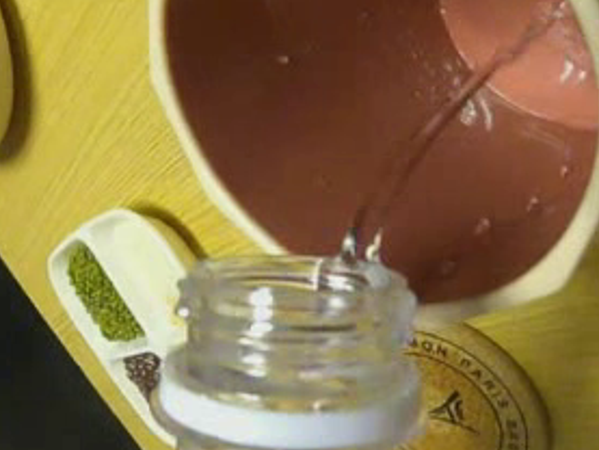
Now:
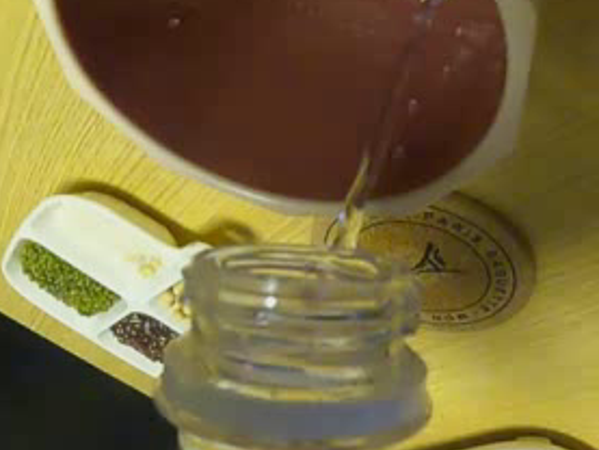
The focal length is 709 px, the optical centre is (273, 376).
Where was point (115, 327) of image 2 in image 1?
[128, 360]
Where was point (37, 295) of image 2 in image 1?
[71, 300]
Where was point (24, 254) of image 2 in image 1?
[74, 255]
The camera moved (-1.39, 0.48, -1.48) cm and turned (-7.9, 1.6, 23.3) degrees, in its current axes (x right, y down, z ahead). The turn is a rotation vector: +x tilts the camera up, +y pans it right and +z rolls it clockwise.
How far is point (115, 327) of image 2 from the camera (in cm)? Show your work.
Match in image 1: (128, 360)
Lens distortion: too large to triangulate
Depth by eye: about 42.6 cm
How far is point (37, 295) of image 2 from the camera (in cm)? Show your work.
Match in image 1: (71, 300)
Lens distortion: too large to triangulate
Depth by eye: about 42.5 cm
